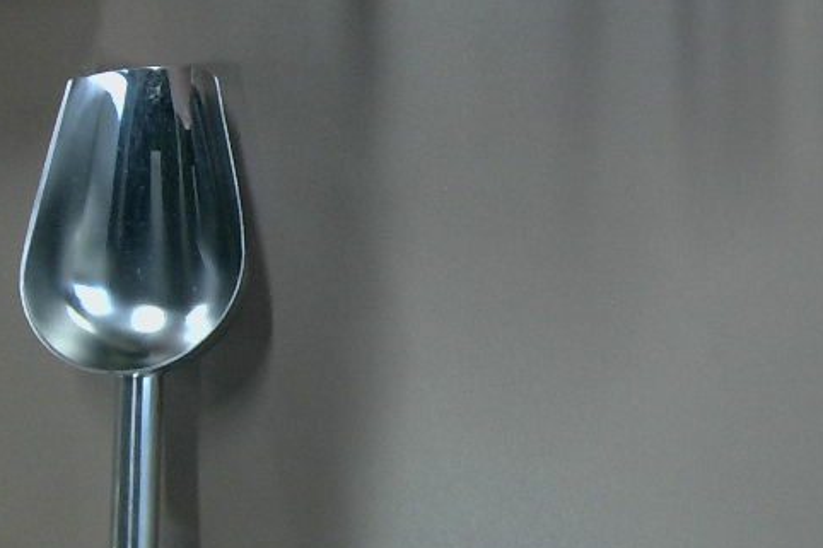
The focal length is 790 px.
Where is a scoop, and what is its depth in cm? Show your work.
Position in the image: (134, 226)
Edges: (23, 301), (204, 346)
Size in pixels = √((204 - 23)² + (346 - 301)²) = 187 px
Physical size ≈ 7.9 cm
Depth = focal length · physical size / size in pixels = 790 · 7.9 / 187 = 33.4 cm
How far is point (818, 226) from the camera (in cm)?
38.8
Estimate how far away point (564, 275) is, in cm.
38.6
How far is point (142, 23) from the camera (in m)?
0.383
